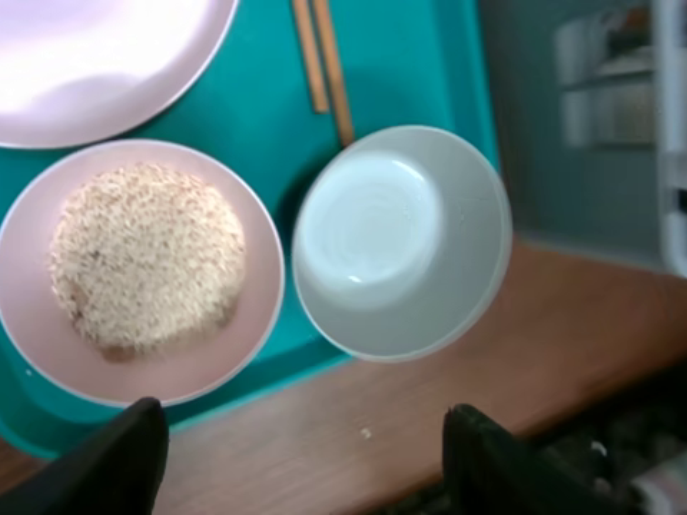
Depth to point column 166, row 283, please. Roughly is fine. about 23 centimeters
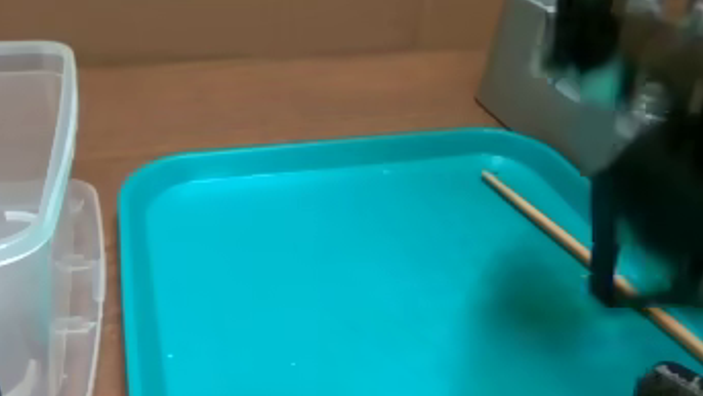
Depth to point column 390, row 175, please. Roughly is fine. about 46 centimeters
